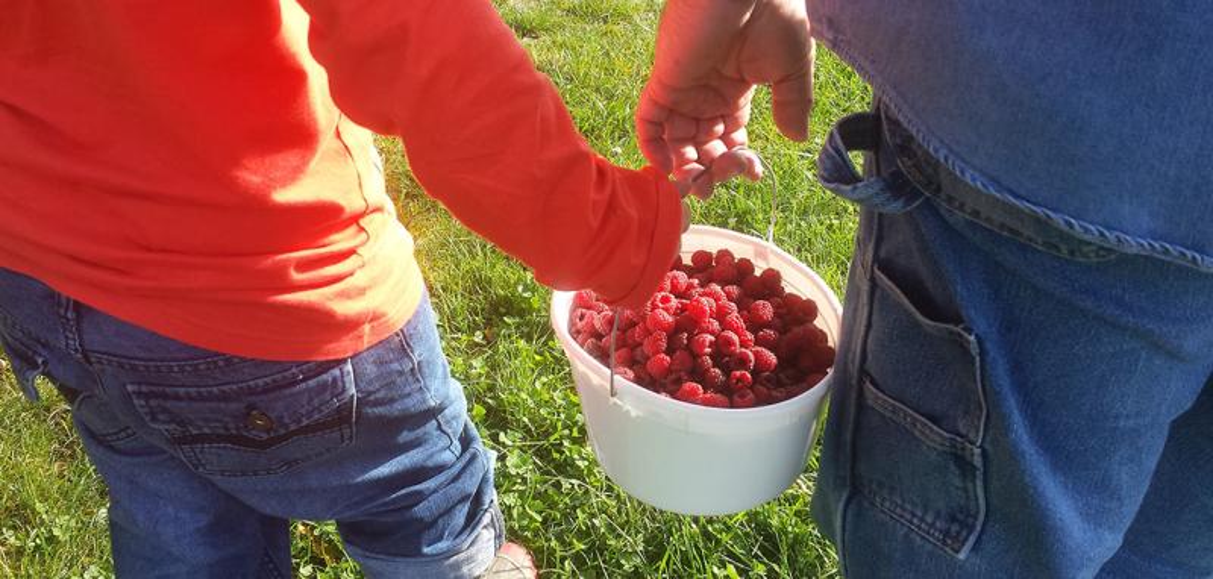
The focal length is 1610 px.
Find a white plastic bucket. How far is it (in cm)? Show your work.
Pixel: (692, 432)
Edge pixels: (625, 490), (822, 281)
Size in the image = sqrt((822 - 625)^2 + (490 - 281)^2) = 287 px
Physical size ≈ 20.6 cm
Distance = focal length * physical size / size in the image = 1610 * 20.6 / 287 = 115.6 cm
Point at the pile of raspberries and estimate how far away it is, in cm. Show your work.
Pixel: (713, 334)
Edge pixels: (570, 325), (831, 349)
Size in the image = sqrt((831 - 570)^2 + (349 - 325)^2) = 262 px
Physical size ≈ 19.0 cm
Distance = focal length * physical size / size in the image = 1610 * 19.0 / 262 = 116.8 cm
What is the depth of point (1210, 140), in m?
0.850
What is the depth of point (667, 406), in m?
1.106
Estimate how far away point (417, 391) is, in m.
1.081
